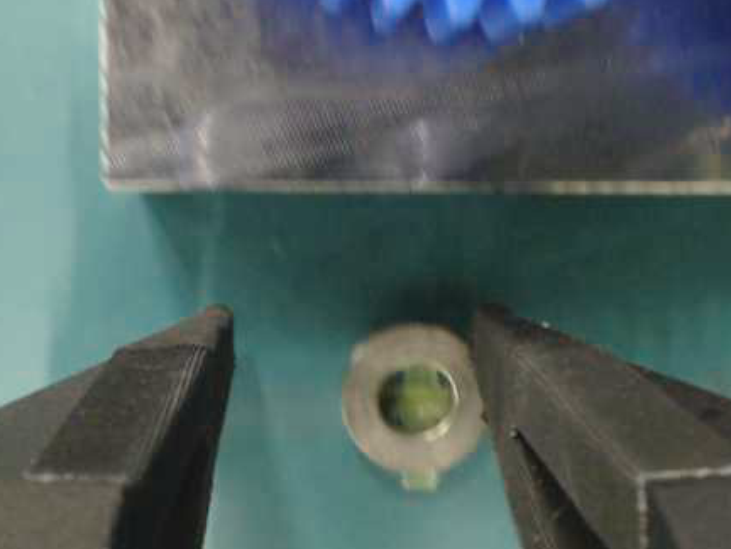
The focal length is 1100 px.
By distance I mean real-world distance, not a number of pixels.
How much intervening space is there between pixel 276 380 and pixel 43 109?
0.055m

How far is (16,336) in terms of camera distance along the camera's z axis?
17.1 centimetres

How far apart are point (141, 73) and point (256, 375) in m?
0.053

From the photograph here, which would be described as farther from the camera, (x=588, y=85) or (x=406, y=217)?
(x=406, y=217)

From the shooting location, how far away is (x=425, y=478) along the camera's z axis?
178 mm

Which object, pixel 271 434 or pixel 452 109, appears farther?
pixel 271 434

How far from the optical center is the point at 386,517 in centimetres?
17.8

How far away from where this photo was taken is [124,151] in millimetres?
146

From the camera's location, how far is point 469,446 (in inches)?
6.77

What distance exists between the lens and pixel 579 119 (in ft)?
0.491

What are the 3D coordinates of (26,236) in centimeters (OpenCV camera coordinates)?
(-5.3, -0.6, 16.9)

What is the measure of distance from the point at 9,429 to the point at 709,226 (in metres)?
0.119

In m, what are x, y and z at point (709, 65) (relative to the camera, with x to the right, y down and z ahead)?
(0.046, -0.028, 0.150)

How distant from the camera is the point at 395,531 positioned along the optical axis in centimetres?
17.9

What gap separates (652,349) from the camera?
0.178m

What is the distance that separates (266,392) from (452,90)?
0.189 ft

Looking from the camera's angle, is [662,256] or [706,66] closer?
[706,66]

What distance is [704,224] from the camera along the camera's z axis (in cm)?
17.6

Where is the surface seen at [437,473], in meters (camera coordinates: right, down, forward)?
(0.012, 0.032, 0.178)

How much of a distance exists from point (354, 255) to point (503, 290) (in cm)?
2.4
